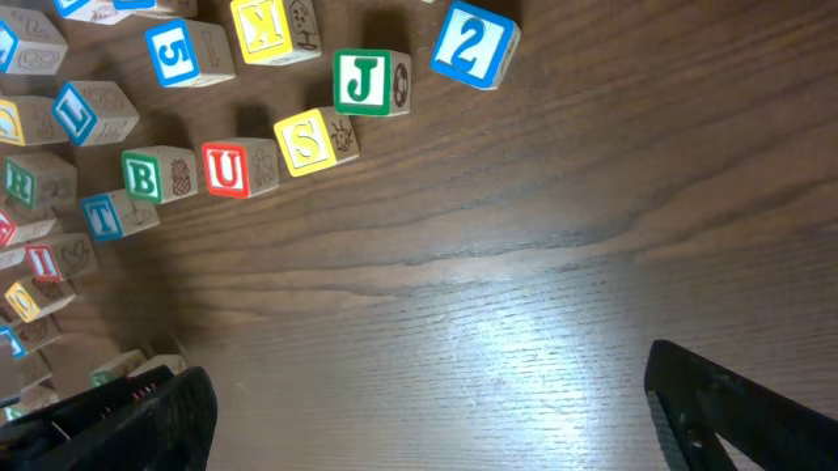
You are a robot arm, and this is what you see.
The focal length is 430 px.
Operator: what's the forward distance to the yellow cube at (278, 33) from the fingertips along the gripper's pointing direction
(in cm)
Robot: 15.7 cm
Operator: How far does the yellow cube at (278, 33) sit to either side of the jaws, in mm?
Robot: left by 68 mm
